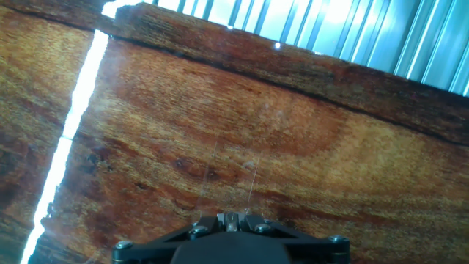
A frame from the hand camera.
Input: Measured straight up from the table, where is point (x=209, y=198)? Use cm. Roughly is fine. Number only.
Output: 0
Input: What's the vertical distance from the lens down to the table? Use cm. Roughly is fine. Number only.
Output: 48
